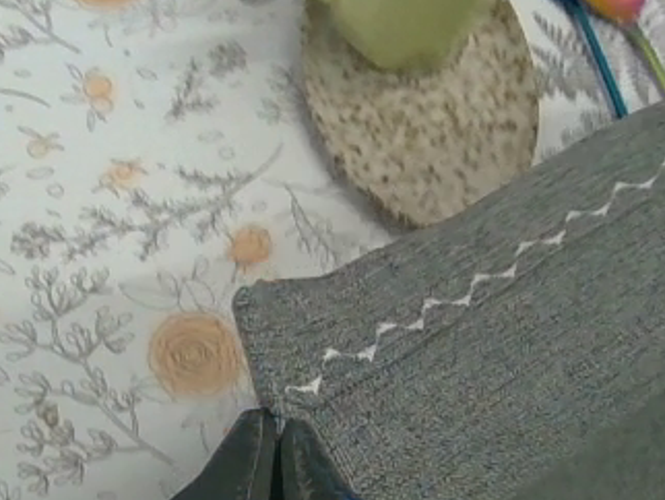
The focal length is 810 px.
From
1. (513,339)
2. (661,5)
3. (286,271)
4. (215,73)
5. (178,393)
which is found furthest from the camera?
(661,5)

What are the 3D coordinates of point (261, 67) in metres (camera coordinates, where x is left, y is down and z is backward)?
(0.035, -0.088, -0.403)

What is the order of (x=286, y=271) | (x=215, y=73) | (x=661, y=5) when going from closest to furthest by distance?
(x=286, y=271)
(x=215, y=73)
(x=661, y=5)

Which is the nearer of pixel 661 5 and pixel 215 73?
pixel 215 73

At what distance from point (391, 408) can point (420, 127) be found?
0.810ft

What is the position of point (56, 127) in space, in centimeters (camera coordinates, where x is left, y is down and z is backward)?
(12.7, -5.6, -37.3)

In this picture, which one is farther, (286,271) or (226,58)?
(226,58)

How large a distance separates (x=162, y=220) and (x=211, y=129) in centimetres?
5.2

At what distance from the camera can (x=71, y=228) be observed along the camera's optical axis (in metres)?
0.35

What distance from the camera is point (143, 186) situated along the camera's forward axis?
0.37 m

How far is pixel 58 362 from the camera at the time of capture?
0.33 m

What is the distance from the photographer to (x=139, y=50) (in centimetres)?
39.7

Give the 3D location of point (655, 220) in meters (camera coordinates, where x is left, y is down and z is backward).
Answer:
(-0.080, -0.007, -0.207)

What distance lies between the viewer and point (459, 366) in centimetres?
17.7

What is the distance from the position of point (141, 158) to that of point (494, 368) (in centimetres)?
23.8

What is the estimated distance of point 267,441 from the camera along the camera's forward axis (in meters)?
0.12

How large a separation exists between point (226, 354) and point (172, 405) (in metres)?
0.03

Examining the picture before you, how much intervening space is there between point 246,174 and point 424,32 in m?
0.10

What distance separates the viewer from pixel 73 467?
12.22 inches

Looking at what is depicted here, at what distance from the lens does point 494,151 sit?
395 mm

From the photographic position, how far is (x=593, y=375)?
0.19 m

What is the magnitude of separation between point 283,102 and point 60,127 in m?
0.10

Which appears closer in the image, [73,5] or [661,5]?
[73,5]
